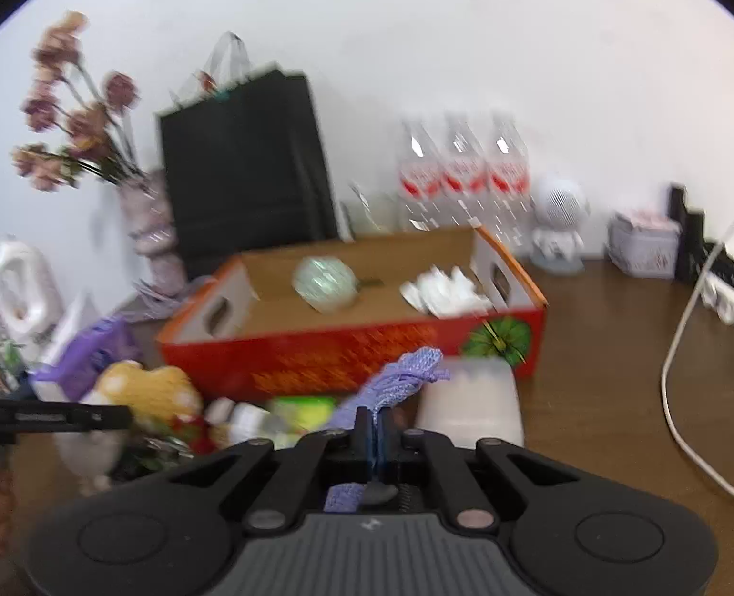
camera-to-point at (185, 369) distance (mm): 276
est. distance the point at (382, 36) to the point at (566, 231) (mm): 396
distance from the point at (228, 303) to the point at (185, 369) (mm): 144
